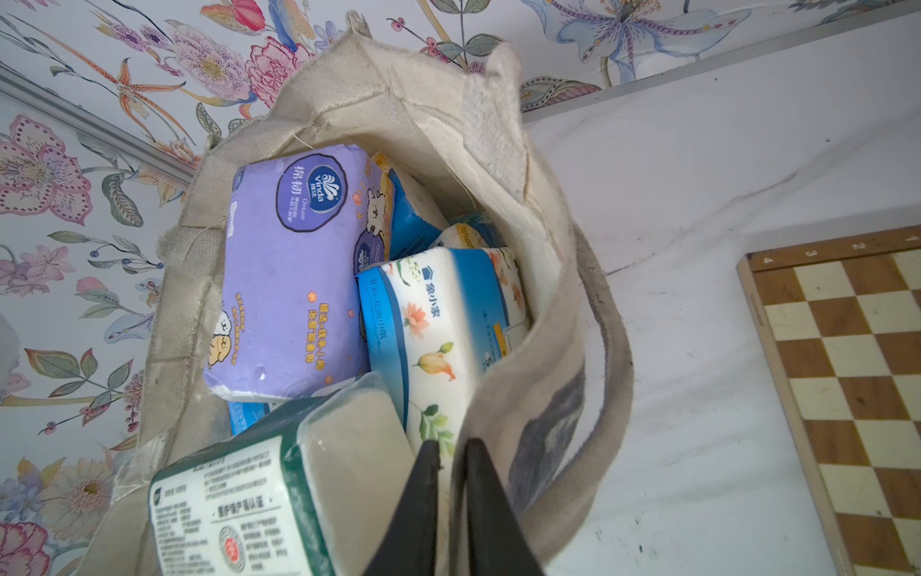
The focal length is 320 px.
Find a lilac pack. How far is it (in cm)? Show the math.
Location: (289, 279)
Opposite edges: (283, 399), (321, 149)
Size in pixels = sqrt((321 - 283)^2 + (399 - 149)^2) = 253 px
Physical size: about 13.2 cm
Depth = focal length * physical size / size in pixels = 320 * 13.2 / 253 = 16.7 cm
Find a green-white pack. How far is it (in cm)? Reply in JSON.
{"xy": [224, 508], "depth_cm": 13.3}
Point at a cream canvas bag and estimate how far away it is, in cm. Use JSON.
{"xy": [499, 150], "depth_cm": 13.3}
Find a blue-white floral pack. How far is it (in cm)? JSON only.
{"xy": [439, 319], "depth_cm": 15.0}
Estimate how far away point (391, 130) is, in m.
0.194
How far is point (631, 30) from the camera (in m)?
0.376
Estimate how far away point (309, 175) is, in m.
0.189
